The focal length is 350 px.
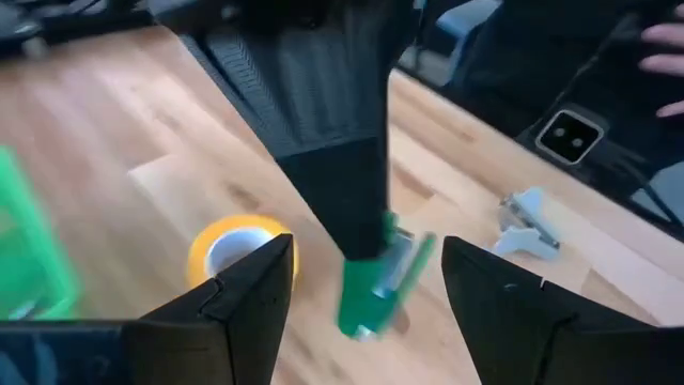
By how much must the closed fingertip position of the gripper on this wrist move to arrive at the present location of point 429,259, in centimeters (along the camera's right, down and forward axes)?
(5.1, 2.7, 13.9)

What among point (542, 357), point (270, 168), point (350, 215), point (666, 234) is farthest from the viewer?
point (666, 234)

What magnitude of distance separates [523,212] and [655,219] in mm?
162

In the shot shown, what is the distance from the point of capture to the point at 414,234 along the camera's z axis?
10.29 inches

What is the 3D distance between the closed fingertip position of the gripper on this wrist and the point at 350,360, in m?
0.112

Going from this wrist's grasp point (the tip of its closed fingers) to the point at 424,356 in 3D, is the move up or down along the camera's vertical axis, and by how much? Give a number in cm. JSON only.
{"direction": "down", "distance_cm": 7.5}

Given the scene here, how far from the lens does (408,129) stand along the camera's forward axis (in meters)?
0.353

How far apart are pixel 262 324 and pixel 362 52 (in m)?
0.061

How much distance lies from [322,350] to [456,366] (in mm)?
79

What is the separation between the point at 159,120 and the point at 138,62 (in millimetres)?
106

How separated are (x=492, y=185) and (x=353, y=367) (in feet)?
0.682

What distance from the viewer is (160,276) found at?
20.7cm

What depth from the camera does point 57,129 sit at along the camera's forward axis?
274mm

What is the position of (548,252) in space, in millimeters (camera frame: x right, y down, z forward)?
(154, 43, 260)

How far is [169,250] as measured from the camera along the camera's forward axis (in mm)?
219

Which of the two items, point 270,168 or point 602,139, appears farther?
point 602,139

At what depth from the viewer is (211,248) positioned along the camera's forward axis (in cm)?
20.0

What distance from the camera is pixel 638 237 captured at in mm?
302

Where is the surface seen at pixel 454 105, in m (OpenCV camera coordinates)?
(0.128, -0.105, 0.401)

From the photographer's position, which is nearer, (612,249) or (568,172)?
(612,249)

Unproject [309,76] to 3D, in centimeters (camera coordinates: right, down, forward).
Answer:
(-0.8, -2.7, 8.0)

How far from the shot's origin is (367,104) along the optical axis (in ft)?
0.265

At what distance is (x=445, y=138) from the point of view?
0.353m

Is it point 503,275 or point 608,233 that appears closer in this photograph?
point 503,275

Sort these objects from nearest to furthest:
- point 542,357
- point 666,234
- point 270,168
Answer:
1. point 542,357
2. point 270,168
3. point 666,234

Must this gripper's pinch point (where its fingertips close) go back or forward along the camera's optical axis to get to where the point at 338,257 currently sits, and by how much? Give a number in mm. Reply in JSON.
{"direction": "forward", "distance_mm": 128}

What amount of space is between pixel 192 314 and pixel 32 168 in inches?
10.71
